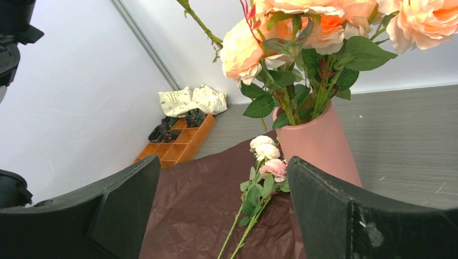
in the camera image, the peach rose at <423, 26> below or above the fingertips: above
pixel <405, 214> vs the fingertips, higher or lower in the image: lower
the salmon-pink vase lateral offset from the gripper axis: right by 13 cm
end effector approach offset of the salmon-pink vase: 12 cm
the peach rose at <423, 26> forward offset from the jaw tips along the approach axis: 7 cm
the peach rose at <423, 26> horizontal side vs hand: right
